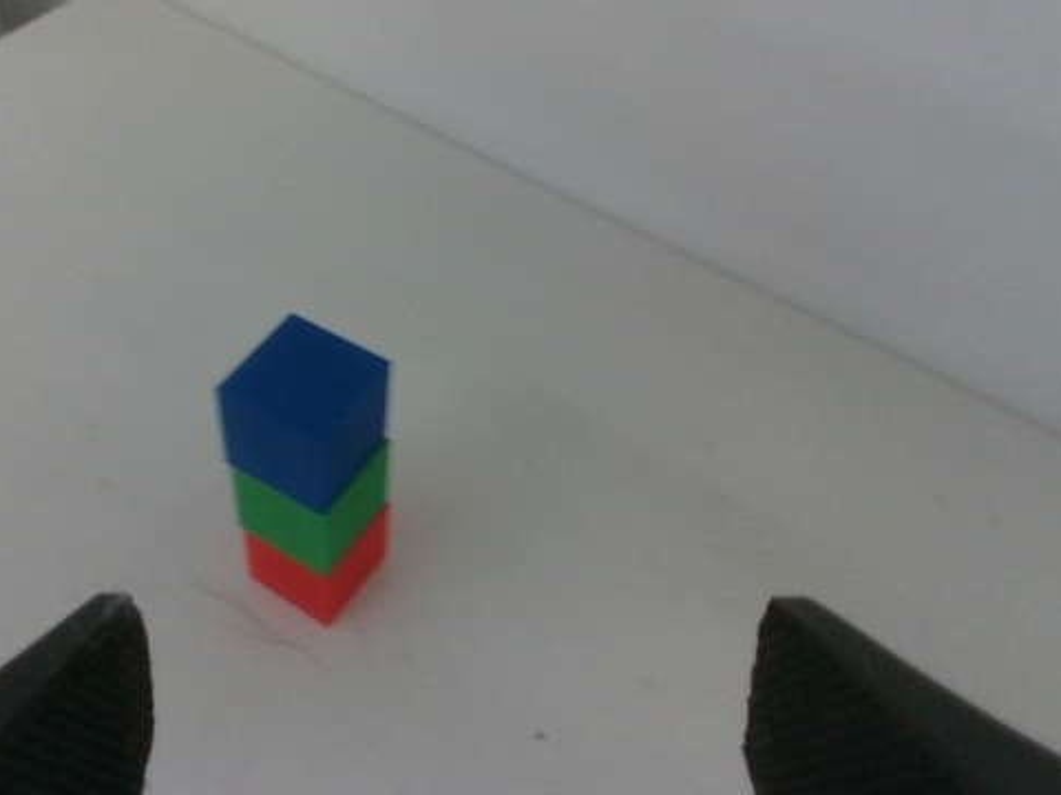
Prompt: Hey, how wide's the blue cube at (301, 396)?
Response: Around 0.067 meters across.

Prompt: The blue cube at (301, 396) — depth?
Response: 0.388 meters.

